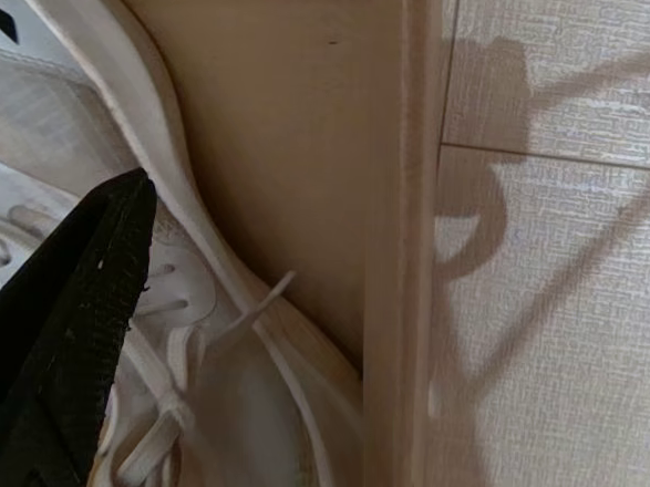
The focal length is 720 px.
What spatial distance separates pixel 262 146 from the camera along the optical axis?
24.2cm

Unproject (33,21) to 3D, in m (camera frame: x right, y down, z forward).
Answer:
(-0.086, -0.066, 0.212)

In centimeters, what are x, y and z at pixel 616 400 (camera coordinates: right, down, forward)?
(10.3, 5.6, 24.9)

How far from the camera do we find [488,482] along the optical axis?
0.27 metres

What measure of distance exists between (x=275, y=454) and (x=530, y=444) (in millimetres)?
104

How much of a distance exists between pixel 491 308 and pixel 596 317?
0.118 ft

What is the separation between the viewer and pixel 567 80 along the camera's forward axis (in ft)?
0.73

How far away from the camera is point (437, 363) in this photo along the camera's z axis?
257 millimetres

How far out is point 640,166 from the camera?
0.23 metres

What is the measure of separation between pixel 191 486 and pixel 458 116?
0.449 feet

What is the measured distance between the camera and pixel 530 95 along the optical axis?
225mm

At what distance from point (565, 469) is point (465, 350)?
0.194 ft

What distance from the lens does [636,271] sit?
0.23m

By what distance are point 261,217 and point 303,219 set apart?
0.01 m

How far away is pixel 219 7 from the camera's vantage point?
230mm

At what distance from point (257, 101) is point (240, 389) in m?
0.09

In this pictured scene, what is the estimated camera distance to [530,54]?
221 millimetres

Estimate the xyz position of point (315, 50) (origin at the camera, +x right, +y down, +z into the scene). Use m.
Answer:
(-0.003, -0.063, 0.229)
